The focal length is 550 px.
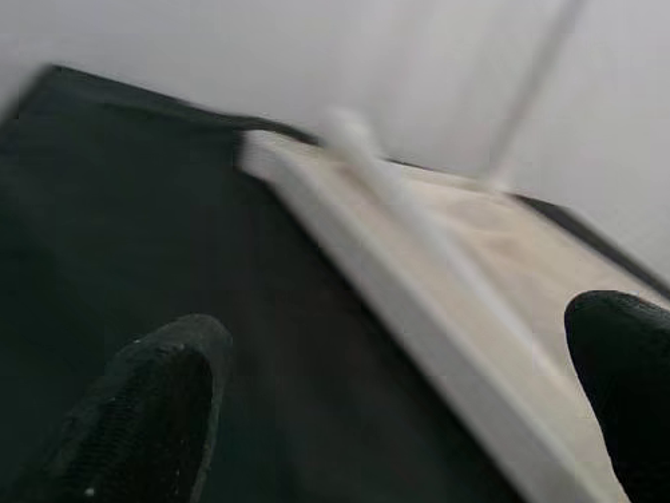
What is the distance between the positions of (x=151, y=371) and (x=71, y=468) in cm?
1.7

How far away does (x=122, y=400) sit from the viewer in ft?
0.23

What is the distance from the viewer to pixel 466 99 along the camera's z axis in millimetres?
815

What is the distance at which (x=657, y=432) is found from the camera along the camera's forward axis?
7.1 centimetres

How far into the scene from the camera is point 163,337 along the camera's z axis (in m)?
0.09

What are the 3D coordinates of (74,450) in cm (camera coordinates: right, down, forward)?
(-3.0, 2.3, 6.3)

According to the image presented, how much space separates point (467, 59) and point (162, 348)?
791 mm

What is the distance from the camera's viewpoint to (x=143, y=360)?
0.08 meters

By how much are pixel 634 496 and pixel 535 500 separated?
0.23m

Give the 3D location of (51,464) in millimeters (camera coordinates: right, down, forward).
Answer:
(-32, 24, 62)

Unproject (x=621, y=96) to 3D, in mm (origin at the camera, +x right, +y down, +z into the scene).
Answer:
(437, -236, 813)

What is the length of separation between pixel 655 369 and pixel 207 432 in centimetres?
6.9

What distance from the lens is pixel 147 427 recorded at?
6.9 centimetres

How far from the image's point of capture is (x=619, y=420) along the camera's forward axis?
78mm

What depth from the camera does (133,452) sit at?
0.07 meters

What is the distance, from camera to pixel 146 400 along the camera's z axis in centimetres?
7.1
